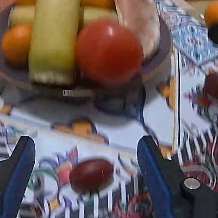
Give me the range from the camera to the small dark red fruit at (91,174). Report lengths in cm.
12.5 cm
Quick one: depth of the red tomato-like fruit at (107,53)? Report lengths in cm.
13.9 cm
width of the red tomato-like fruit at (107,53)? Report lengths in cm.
4.8 cm
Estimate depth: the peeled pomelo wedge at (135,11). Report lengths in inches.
7.6 in
